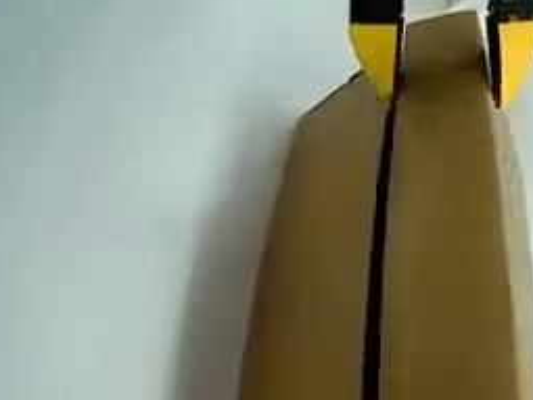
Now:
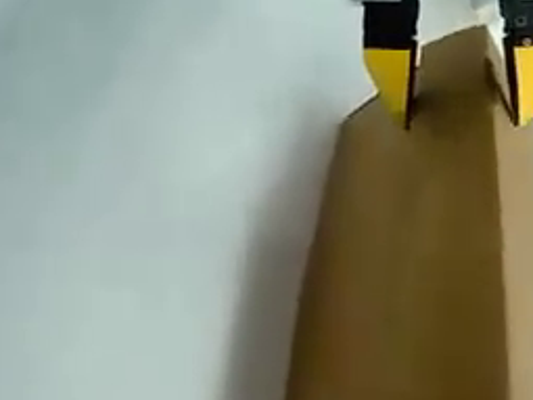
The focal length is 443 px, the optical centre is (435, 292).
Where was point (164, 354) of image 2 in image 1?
[117, 355]
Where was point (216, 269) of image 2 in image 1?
[168, 271]
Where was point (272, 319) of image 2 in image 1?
[224, 320]
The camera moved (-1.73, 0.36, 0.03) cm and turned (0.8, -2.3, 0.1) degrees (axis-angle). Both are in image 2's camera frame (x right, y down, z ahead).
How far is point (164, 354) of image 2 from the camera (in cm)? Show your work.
Match in image 1: (117, 355)
Lens distortion: too large to triangulate
Depth by eye: about 15.6 cm
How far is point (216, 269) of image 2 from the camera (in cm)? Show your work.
Match in image 1: (168, 271)
Lens distortion: too large to triangulate
Depth by eye: about 18.7 cm
